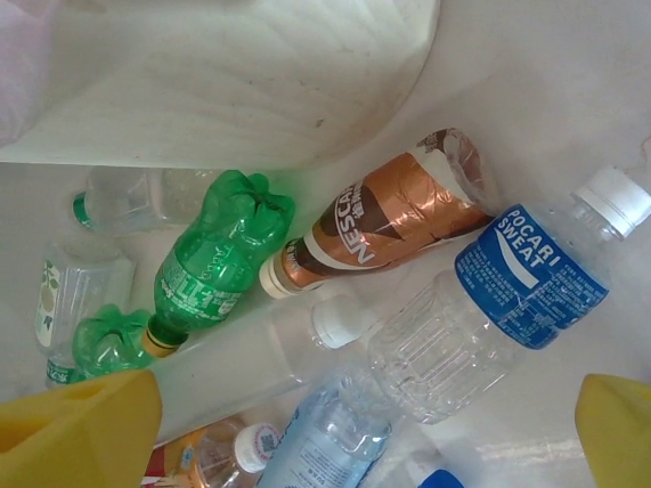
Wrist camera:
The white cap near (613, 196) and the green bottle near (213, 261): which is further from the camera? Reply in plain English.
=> Checking the white cap near (613, 196) against the green bottle near (213, 261), the farther from the camera turns out to be the green bottle.
